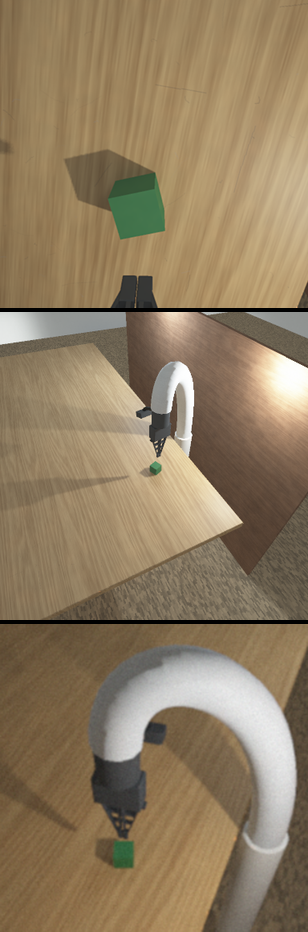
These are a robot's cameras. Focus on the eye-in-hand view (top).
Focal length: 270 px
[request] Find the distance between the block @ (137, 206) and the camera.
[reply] 21.6 cm.
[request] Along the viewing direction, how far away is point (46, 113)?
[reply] 23.5 cm.
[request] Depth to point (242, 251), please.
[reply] 27.0 cm.
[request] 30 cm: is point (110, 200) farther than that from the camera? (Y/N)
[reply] N.
